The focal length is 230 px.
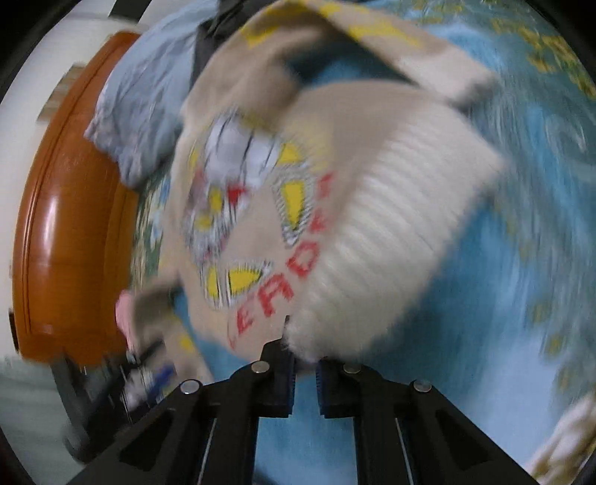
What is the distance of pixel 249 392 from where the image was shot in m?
0.063

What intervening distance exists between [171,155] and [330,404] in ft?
2.293

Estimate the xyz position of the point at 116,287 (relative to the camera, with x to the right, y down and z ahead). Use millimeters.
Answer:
(-750, 108, 699)

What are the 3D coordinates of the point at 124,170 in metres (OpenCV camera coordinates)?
(-0.704, -0.358, 0.650)

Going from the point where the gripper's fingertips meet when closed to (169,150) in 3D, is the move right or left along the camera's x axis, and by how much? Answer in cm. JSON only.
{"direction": "left", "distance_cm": 38.4}

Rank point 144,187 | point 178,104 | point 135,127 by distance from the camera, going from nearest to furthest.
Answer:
1. point 178,104
2. point 135,127
3. point 144,187

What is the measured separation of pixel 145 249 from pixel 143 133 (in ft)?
1.198

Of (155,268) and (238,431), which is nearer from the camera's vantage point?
(238,431)

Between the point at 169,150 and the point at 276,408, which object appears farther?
the point at 169,150

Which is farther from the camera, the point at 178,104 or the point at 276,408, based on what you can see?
the point at 178,104

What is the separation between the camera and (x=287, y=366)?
0.079 meters

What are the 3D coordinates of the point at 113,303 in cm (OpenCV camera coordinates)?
(-76.4, 17.1, 68.2)

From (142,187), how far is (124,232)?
196mm

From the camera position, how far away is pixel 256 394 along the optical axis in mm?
66

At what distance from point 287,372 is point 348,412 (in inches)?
1.04

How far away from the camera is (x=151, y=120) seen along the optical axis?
45.7 centimetres

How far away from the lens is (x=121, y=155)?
0.617m

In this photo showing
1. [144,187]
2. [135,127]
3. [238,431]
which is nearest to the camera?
[238,431]

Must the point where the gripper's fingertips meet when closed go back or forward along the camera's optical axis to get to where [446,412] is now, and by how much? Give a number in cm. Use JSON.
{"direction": "back", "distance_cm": 8.2}

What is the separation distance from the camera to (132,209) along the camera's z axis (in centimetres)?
74.9

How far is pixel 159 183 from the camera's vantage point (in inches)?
22.03

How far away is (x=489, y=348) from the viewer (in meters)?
0.085

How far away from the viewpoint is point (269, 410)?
6.3 cm

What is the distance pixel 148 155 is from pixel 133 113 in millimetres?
183

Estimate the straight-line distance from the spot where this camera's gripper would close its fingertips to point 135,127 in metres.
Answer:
0.830

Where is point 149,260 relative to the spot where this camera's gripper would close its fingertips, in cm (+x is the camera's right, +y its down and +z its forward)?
(-42.0, -3.8, 40.2)
